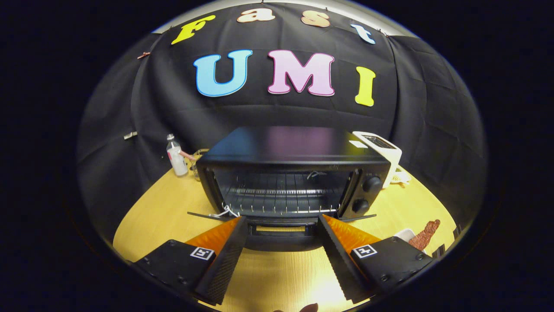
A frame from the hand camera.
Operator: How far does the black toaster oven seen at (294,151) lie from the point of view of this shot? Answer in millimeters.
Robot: 233
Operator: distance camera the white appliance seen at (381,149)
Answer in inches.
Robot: 13.5
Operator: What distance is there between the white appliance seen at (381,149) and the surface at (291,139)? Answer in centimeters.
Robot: 27.9
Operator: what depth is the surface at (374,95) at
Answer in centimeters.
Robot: 67.0
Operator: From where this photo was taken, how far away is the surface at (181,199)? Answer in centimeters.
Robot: 36.4
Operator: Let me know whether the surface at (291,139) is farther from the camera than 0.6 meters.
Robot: no
